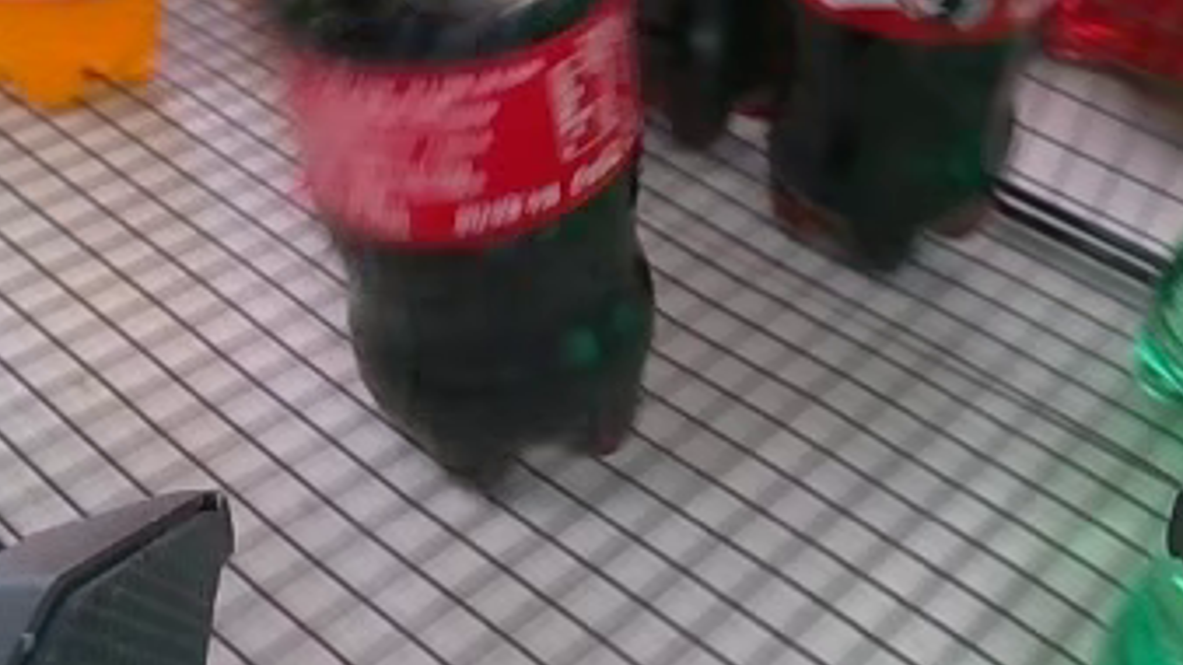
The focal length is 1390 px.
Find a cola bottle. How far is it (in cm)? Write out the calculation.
Location: (467, 152)
Opposite edges: (301, 174), (638, 92)
Size in the image = √((638 - 301)² + (174 - 92)²) = 347 px
Physical size ≈ 6.1 cm
Distance from the camera = focal length × physical size / size in the image = 1390 × 6.1 / 347 = 24.4 cm
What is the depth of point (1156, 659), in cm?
23.1
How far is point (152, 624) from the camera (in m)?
0.089
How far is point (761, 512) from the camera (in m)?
0.304
